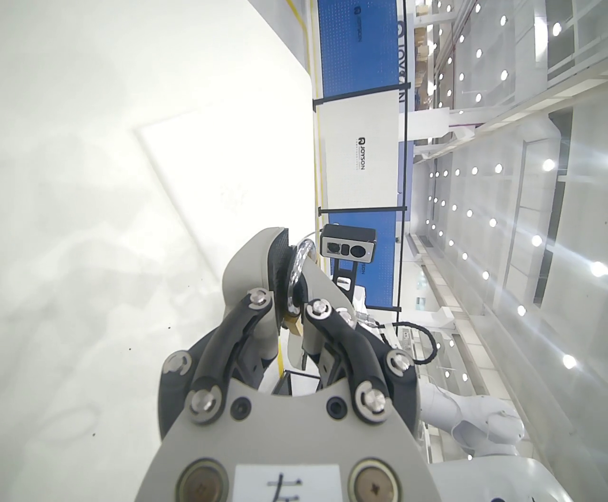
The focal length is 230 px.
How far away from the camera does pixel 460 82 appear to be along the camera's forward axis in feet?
16.291

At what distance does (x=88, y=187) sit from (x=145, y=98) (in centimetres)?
9.8

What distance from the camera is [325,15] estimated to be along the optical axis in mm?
2510

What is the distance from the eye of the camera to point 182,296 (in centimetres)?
25.6

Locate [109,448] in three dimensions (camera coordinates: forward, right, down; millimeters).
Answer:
(184, -166, 176)

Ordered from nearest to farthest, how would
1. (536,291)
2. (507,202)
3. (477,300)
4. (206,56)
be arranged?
(206,56)
(536,291)
(507,202)
(477,300)

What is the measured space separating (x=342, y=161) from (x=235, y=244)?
118.75 inches

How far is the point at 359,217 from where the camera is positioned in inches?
121.62

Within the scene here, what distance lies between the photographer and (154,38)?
0.194m

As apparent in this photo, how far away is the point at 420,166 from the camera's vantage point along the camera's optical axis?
6.590 meters

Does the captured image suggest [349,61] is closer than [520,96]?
Yes

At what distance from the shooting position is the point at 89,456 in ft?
0.546

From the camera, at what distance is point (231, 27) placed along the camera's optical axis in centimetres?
29.2

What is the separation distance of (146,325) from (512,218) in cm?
590.3

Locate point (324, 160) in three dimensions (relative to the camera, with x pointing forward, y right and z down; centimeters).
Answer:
(310.4, 40.1, -124.5)

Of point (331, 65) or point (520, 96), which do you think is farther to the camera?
point (520, 96)

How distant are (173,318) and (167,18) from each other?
307 millimetres

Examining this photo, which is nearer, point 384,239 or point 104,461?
point 104,461

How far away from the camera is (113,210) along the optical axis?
7.08 inches

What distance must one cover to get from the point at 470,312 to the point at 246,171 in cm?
713.9

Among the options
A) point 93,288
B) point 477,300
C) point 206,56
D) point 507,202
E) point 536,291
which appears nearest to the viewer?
point 93,288

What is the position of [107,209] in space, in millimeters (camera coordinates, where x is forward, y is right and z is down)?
(175, -151, -33)

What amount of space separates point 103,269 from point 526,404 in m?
6.434
